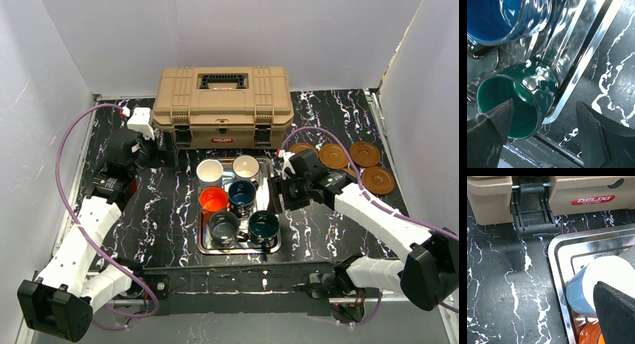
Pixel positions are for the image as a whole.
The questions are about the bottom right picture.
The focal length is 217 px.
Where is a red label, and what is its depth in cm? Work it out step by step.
Location: (593, 200)
Endpoints: (571, 203), (614, 198)
Size in the image = √((614 − 571)² + (203 − 198)²) = 43 px
Actual size ≈ 7.7 cm
Distance from the camera = focal length × actual size / size in the image = 217 × 7.7 / 43 = 38.9 cm
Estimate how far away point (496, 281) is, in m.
0.37
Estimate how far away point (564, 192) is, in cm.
31.7
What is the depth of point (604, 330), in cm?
13.2
